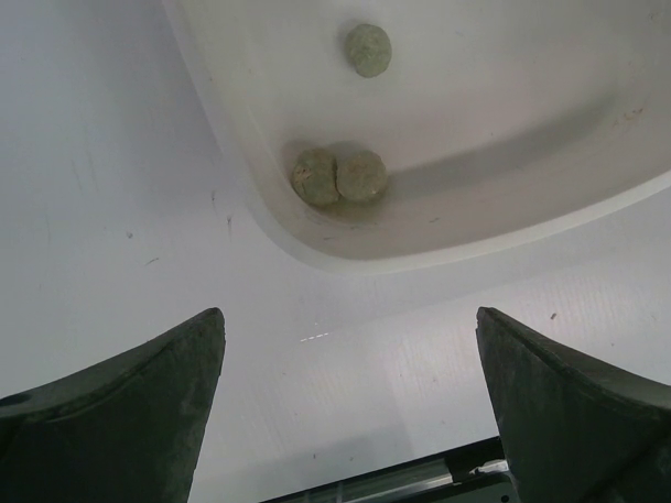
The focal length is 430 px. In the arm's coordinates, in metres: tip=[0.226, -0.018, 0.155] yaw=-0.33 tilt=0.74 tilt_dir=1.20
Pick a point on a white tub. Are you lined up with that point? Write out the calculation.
White tub: at (520, 118)
Going straight down, the gripper lands at: (345, 263)
Offset right in the image ≈ 0.117 m
Offset up in the image ≈ 0.095 m
Image right, in the arm's axes = (cos(yaw), sin(yaw)) = (cos(-0.33), sin(-0.33)) = (0.946, -0.324)
Image up, in the arm's axes = (-sin(yaw), cos(yaw)) = (0.324, 0.946)
Move = offset right · image right + offset up · image up = 0.117 · (0.946, -0.324) + 0.095 · (0.324, 0.946) = (0.141, 0.052) m
New position = tip + move = (0.226, -0.018) + (0.141, 0.052) = (0.367, 0.034) m
Length of the move = √(0.141² + 0.052²) = 0.150 m
Lined up (within 0.02 m)? 0.150 ≥ 0.02, so no
